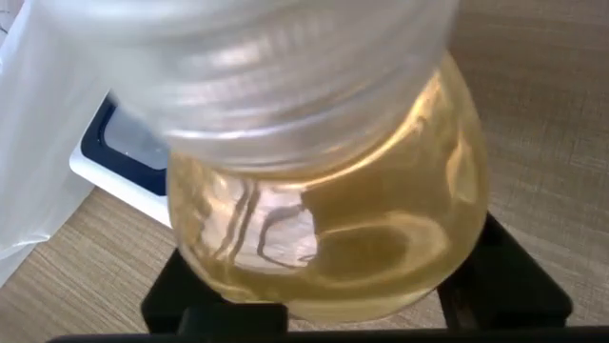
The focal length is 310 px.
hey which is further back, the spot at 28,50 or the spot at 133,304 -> The spot at 133,304.
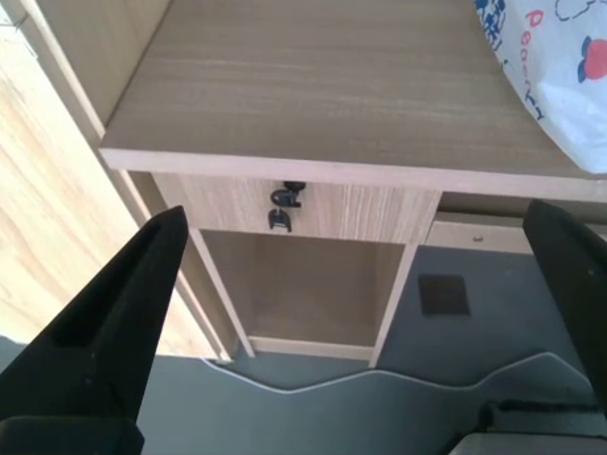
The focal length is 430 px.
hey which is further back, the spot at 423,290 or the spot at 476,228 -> The spot at 423,290.
